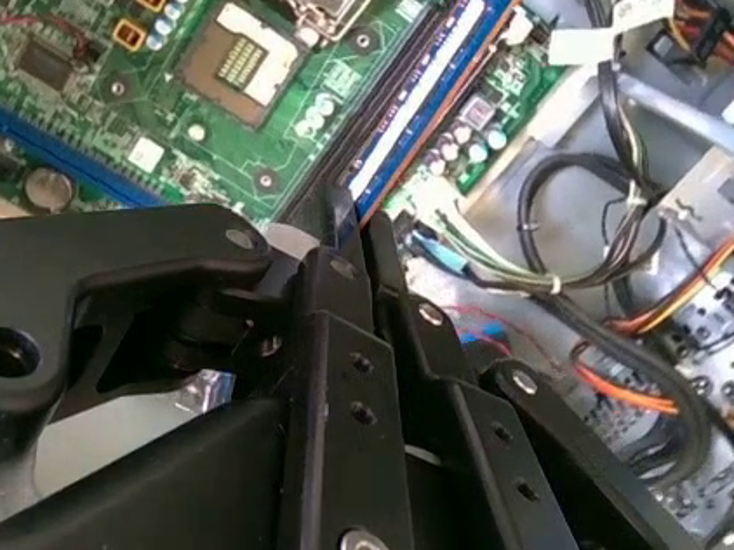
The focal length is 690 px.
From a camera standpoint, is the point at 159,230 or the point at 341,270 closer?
the point at 159,230

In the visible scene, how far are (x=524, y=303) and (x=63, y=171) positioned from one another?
23.7 centimetres

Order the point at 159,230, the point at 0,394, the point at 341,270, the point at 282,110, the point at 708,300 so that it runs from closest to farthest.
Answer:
the point at 0,394 < the point at 159,230 < the point at 341,270 < the point at 282,110 < the point at 708,300

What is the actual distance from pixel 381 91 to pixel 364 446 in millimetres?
233

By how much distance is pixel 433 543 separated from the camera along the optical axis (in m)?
0.078

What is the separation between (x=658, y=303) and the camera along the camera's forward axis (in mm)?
313

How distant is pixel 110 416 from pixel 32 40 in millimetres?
168

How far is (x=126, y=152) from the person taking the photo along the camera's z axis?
29.7 centimetres

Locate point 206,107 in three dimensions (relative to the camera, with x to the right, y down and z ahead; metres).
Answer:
(-0.070, -0.073, 0.292)

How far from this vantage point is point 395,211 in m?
0.322

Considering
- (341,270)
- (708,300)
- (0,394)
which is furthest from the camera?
(708,300)

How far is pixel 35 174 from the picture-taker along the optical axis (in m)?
0.293

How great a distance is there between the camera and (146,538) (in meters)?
0.062

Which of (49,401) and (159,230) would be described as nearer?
(49,401)

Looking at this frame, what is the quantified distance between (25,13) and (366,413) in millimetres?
259

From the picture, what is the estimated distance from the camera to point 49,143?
291mm

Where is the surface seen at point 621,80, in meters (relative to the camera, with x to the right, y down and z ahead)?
(0.103, -0.079, 0.285)

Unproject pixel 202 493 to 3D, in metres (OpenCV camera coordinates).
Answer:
(-0.017, 0.022, 0.069)

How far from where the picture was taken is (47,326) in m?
0.073

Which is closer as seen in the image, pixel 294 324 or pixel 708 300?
pixel 294 324

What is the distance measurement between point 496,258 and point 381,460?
8.57 inches

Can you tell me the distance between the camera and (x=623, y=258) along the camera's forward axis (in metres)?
0.298

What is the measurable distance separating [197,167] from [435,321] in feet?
0.682
